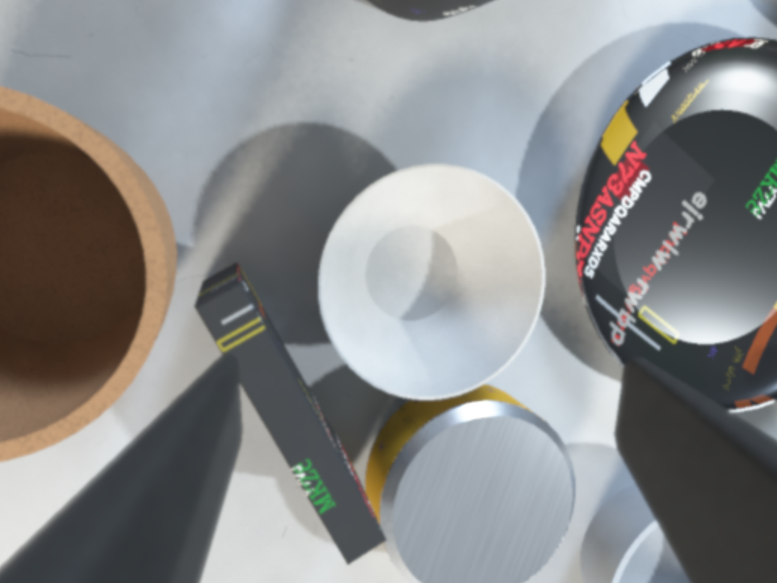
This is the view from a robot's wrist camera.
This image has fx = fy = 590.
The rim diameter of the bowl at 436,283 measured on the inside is 8.7 centimeters.
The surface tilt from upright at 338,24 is 90°.
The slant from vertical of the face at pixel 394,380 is 31°.
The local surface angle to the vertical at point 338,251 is 36°.
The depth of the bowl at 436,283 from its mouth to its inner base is 3.0 centimeters.
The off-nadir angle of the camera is 18°.
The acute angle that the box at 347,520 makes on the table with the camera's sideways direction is 63°.
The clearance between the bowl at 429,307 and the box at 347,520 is 1.7 centimeters.
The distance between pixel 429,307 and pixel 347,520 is 9.3 centimeters.
